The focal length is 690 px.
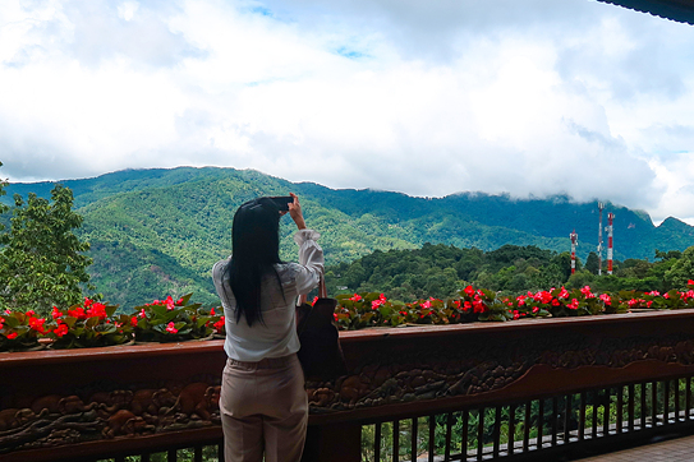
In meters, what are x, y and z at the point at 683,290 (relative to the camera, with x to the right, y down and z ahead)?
(2.70, 0.48, 5.28)

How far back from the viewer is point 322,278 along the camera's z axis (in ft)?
9.55

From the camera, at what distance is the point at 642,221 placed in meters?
34.7

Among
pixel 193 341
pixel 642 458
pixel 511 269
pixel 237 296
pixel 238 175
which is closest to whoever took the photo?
pixel 237 296

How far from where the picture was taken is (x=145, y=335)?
3.24 m

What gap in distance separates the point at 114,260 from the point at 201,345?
1350 cm

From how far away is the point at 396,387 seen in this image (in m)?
3.54

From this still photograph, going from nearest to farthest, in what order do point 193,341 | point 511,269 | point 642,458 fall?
1. point 193,341
2. point 642,458
3. point 511,269

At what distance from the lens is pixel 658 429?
187 inches

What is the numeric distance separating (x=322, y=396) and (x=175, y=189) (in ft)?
50.0

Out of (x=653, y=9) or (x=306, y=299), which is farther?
(x=653, y=9)

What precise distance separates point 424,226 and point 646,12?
1535 cm

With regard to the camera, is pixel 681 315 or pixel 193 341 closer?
pixel 193 341

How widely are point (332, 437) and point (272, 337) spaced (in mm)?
1013

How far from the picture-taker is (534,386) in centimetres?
396

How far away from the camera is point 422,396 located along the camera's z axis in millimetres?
3604

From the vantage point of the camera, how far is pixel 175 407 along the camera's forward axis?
307 cm

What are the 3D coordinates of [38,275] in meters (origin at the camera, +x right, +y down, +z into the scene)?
(-5.92, 0.87, 14.00)

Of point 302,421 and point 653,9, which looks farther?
point 653,9

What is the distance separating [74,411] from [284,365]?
2.86 ft

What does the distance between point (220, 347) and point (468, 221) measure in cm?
1674

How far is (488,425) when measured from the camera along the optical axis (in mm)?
4840

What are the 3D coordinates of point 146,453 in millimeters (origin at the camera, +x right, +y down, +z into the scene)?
(-882, 992, 3129)
